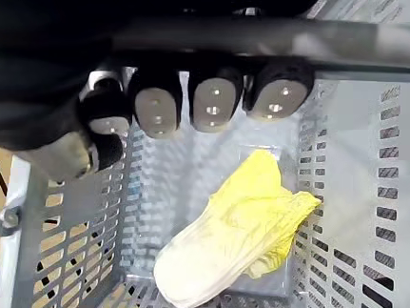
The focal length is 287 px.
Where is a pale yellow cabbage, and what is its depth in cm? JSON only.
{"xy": [232, 234], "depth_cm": 30.7}
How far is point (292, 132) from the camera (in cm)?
34.6
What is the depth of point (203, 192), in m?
0.353
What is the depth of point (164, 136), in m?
0.099
